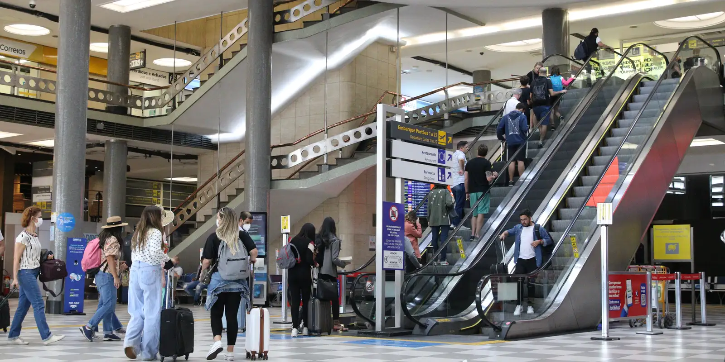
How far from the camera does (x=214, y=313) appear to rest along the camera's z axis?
23.4 ft

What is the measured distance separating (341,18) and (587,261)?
9.87 metres

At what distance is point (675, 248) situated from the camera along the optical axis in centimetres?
2169

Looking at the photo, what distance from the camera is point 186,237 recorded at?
1988 cm

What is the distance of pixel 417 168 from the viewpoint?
9992 millimetres

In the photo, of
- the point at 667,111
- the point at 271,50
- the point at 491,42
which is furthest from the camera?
the point at 491,42

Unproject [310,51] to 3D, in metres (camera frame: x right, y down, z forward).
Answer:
(-1.33, -3.32, 19.67)

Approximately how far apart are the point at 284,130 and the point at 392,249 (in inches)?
480

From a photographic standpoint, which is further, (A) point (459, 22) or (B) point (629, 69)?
(A) point (459, 22)

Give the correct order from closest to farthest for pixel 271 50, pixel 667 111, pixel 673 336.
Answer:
pixel 673 336 < pixel 667 111 < pixel 271 50

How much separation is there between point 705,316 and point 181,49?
691 inches

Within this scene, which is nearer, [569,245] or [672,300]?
[569,245]

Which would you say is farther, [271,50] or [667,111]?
[271,50]

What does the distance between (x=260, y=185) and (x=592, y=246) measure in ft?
29.3

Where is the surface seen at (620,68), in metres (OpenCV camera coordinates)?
(5.26, -2.29, 15.67)

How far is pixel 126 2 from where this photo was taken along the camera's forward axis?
1939 cm

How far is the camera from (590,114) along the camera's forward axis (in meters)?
14.4

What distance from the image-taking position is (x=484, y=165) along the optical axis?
12.2m

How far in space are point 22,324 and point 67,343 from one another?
3.59 m

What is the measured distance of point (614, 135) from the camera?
1398cm

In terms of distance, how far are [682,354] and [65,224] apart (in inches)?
458

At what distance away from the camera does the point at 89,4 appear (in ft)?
52.2

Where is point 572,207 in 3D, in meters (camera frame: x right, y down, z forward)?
(3.32, 0.42, 12.14)
